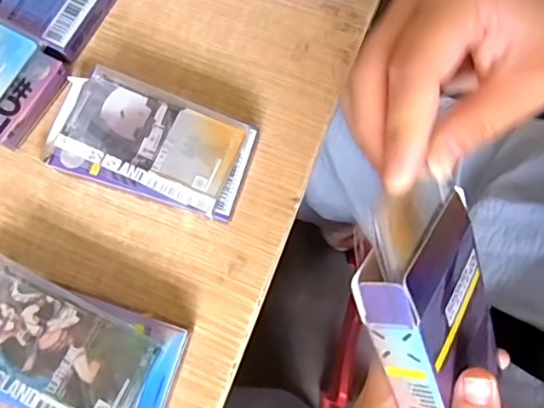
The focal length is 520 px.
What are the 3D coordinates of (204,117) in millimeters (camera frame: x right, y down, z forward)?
(-39, -51, 294)

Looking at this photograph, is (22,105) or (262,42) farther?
(262,42)

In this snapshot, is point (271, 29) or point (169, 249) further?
point (271, 29)

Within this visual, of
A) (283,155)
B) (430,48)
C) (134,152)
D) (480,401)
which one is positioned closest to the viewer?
(430,48)

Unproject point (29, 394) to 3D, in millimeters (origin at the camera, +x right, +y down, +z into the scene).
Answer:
(-118, 91, 262)

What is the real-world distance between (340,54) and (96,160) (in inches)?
6.78

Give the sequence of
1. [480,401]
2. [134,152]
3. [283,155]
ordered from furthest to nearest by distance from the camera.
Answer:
[283,155], [134,152], [480,401]

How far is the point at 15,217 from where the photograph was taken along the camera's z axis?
31.7 centimetres

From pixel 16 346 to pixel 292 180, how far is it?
0.569 ft

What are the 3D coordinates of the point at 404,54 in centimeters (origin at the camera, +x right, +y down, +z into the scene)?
(4.4, -5.0, 16.8)

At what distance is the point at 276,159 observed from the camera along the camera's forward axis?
0.325 metres

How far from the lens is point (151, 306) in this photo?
30.6cm

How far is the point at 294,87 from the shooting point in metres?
0.335

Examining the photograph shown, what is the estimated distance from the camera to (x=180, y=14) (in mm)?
347

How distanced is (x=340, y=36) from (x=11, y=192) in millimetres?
236

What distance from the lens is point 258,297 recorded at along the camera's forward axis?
308 millimetres

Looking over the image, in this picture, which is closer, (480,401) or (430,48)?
(430,48)

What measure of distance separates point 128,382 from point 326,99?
200 millimetres

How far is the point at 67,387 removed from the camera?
0.264m

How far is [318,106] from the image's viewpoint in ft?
1.087

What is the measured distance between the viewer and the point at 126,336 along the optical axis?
0.906ft

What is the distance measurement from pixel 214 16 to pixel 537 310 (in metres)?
0.329

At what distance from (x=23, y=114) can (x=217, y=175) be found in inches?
5.12
